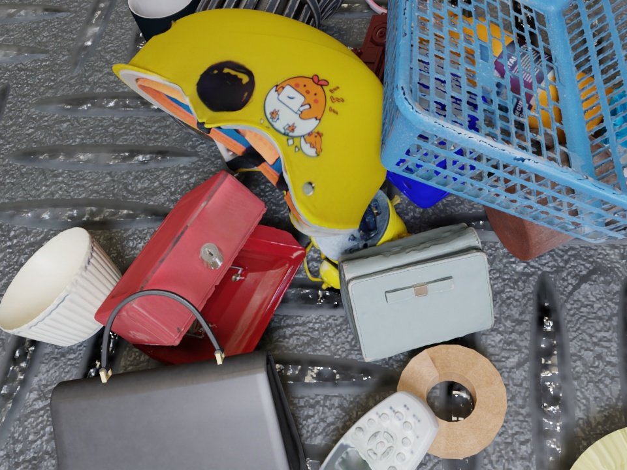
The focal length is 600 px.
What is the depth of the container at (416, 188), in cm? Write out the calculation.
Opposite edges: (387, 178), (477, 117)
Actual span ≈ 11.1 cm
Span in pixels = √((477 - 387)² + (178 - 117)²) = 109 px
Depth = focal length · actual span / span in pixels = 600 · 11.1 / 109 = 61.1 cm
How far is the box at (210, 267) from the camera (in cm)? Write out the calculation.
Opposite edges: (229, 173), (104, 343)
Actual span ≈ 19.4 cm
Span in pixels = √((229 - 104)² + (343 - 173)²) = 211 px
Depth = focal length · actual span / span in pixels = 600 · 19.4 / 211 = 55.2 cm
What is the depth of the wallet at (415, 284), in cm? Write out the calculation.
Opposite edges: (344, 306), (488, 265)
Actual span ≈ 13.5 cm
Span in pixels = √((488 - 344)² + (306 - 265)²) = 150 px
Depth = focal length · actual span / span in pixels = 600 · 13.5 / 150 = 54.0 cm
